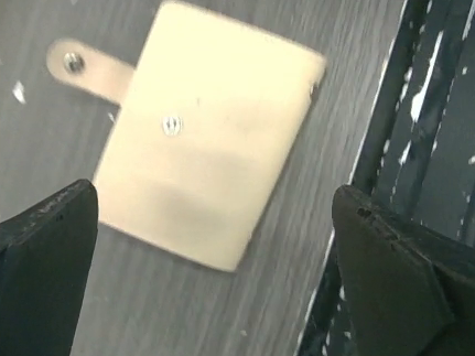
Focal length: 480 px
### Is the gripper lined up with the closed card holder seen at 212,135 to within 20 millimeters? True or false?
False

### how far is the closed card holder seen at 212,135 in front of gripper along the direction its pointing
Approximately 53 millimeters

